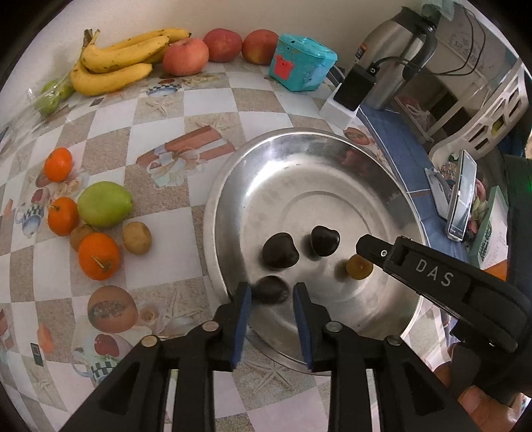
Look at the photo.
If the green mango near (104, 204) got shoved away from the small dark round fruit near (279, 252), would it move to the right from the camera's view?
no
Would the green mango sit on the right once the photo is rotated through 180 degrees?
yes
